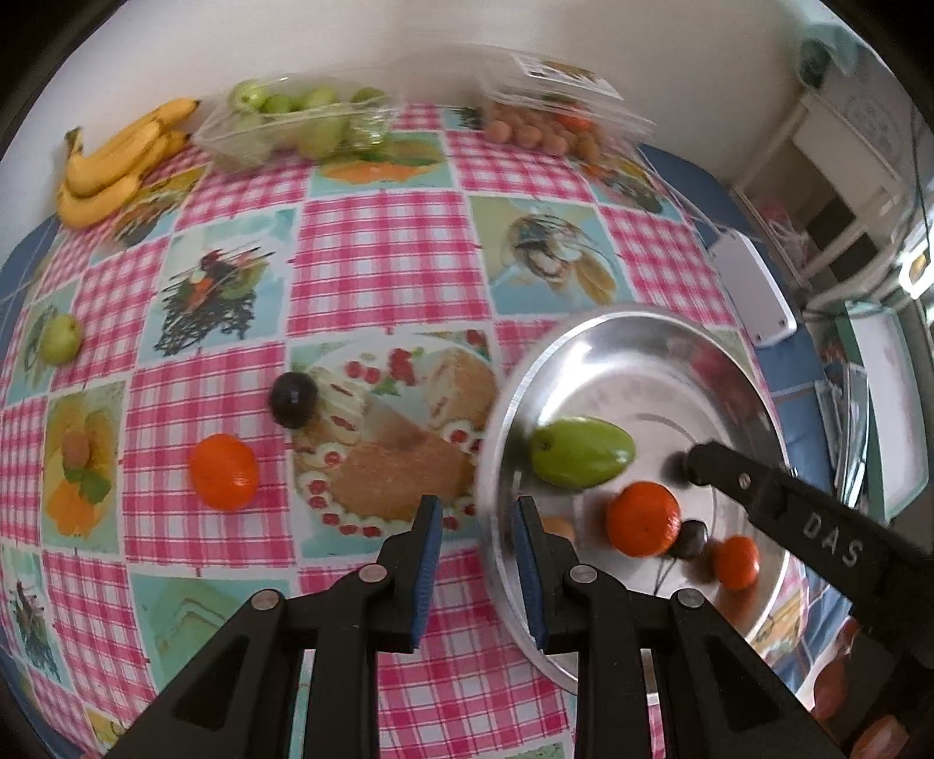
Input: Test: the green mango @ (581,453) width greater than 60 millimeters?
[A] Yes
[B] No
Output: B
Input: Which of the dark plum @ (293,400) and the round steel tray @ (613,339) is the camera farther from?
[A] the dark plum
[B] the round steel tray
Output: B
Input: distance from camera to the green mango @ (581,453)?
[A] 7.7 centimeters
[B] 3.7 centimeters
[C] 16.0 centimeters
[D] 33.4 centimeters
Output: C
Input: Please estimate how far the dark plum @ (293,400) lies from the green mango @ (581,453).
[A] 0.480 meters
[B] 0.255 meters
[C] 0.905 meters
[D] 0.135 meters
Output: D
